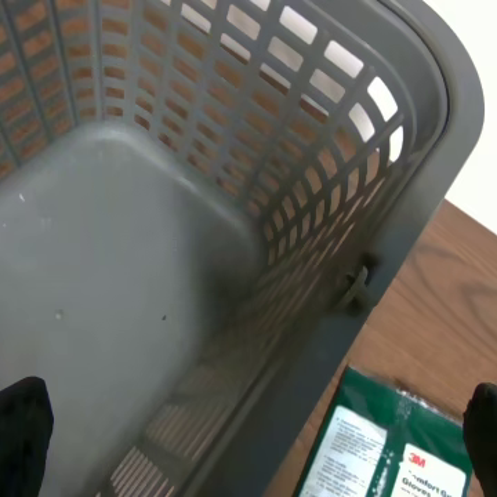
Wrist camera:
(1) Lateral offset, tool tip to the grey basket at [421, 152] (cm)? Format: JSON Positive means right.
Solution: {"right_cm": 7.7}
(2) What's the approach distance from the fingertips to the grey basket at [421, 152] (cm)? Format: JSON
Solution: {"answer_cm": 14.1}
